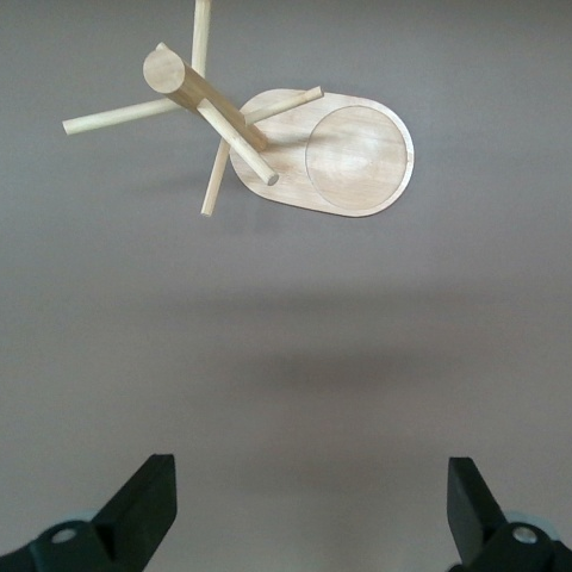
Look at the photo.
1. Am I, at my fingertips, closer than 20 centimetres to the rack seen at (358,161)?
No.
